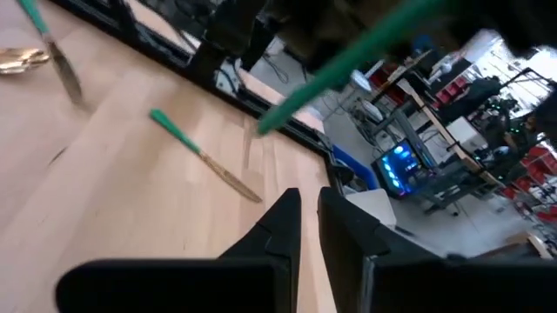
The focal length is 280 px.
Operator: How far ahead along the tool axis is the thin utensil at pixel (157, 114) from the TCP (centimetres)? Return JSON.
Robot: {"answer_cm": 34.9}
Operator: Please say if the gold blade at pixel (223, 173) is on the left or right of the tool. Return JSON.
Robot: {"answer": "left"}
Operator: Sideways adjustment for the thin utensil at pixel (157, 114) (centimetres)? Return JSON. Use signs: + is right.
Robot: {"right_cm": -20.3}
Operator: gripper pushed 20 cm where it points... still short of the gold blade at pixel (223, 173)? Return JSON.
Robot: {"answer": true}
